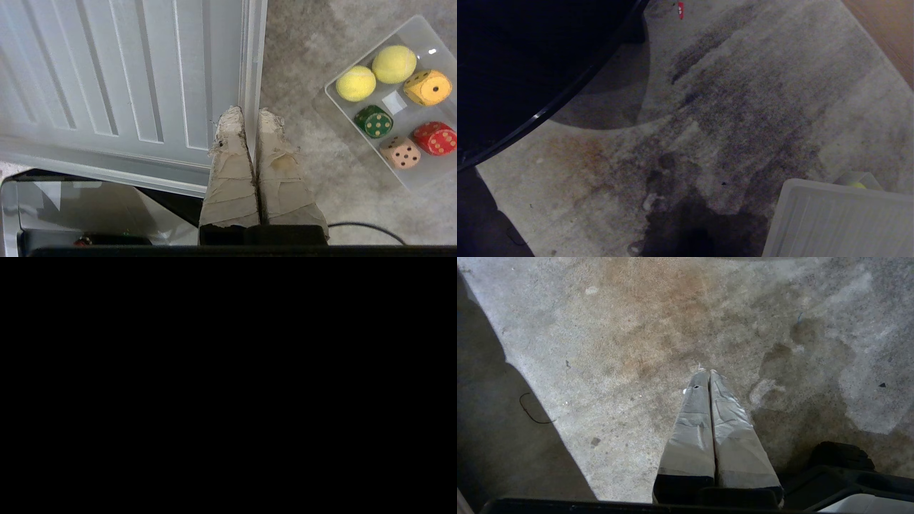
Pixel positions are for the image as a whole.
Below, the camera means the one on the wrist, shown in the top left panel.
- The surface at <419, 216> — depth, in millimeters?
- 499 mm
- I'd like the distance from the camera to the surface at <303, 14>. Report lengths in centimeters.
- 44.5 cm
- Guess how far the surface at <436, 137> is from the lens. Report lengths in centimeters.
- 41.0 cm
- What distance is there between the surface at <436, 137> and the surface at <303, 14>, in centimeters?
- 33.3 cm
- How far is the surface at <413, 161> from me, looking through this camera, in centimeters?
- 43.0 cm
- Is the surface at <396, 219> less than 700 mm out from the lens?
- Yes
